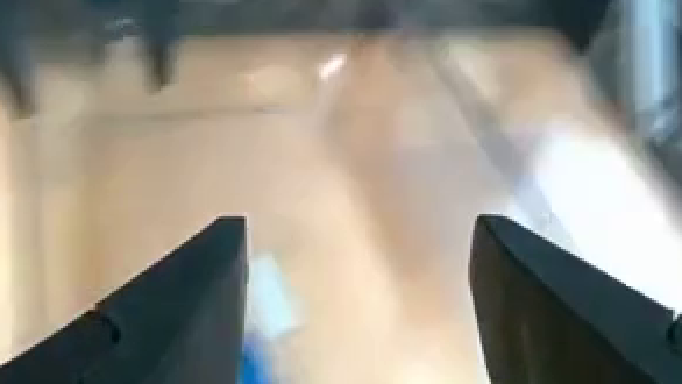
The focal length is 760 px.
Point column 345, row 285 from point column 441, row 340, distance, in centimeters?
~4.9 centimeters
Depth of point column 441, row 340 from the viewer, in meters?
~0.345 meters
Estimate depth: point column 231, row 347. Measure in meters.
~0.087 meters
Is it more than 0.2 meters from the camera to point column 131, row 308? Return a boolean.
False
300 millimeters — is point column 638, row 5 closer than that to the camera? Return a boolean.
False
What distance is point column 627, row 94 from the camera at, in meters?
~0.477 meters
